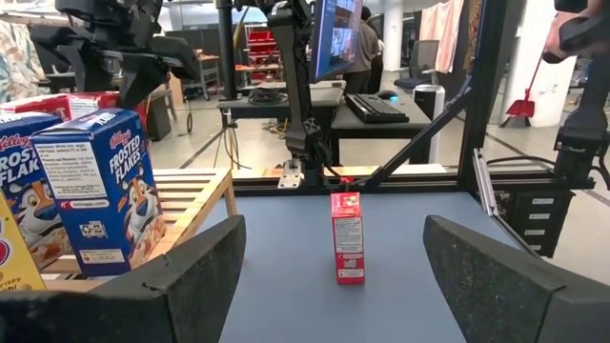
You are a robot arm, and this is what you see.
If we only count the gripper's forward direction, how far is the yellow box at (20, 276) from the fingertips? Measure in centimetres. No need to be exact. 5 cm from the fingertips.
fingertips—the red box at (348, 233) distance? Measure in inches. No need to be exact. About 13 in straight-line.
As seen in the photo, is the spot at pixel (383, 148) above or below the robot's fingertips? The spot at pixel (383, 148) appears above the robot's fingertips in the photo.
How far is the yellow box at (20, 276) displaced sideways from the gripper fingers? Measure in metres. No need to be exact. 0.17 m left, more or less.
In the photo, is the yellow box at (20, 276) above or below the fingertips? In the photo, the yellow box at (20, 276) is below the fingertips.
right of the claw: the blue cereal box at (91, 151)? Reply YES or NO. NO.
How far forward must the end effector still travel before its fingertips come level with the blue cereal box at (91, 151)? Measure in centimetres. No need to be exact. 10 cm forward.
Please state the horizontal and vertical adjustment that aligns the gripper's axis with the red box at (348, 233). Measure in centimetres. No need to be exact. Move 4 cm right and 16 cm down.
